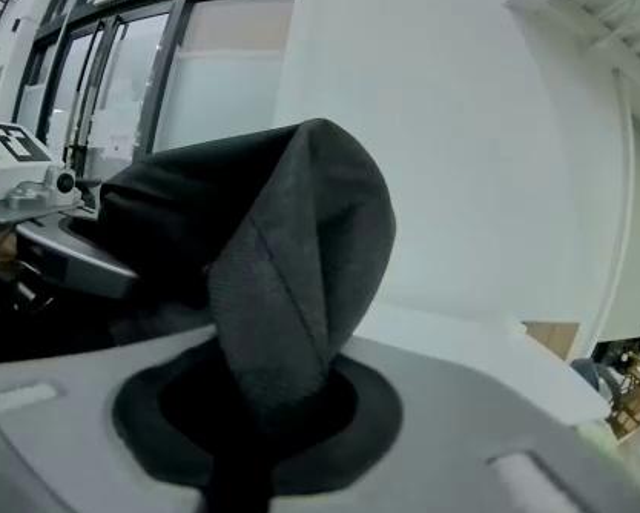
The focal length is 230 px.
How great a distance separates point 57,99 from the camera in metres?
0.89

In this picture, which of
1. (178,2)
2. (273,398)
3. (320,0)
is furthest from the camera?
(178,2)

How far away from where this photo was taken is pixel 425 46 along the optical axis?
2.535 feet

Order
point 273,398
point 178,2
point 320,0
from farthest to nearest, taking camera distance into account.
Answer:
point 178,2, point 320,0, point 273,398

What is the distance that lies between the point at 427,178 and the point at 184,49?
5.413 ft

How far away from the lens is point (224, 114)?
1.09 metres

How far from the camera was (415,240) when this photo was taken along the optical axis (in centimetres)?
96.7

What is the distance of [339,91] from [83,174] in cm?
190.3

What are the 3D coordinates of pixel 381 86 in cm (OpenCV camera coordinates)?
(29.2, -67.5, 81.8)

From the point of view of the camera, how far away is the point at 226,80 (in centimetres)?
104.1

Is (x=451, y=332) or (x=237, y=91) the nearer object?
(x=451, y=332)

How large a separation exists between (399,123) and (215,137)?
3.237 feet

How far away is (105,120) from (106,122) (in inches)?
0.97

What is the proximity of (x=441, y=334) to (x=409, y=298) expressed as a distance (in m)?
0.23

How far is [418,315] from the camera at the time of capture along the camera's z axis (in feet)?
3.07

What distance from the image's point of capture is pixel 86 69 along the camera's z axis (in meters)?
0.83

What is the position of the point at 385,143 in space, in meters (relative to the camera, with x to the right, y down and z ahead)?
(0.283, -0.437, 0.876)

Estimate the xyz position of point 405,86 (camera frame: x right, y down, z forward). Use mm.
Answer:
(399, -674, 819)

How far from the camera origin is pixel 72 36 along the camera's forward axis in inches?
28.05

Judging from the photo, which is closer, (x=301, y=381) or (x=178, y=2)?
(x=301, y=381)

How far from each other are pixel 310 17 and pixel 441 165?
0.86 m

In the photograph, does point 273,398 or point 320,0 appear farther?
point 320,0

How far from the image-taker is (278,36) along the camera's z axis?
0.98 metres
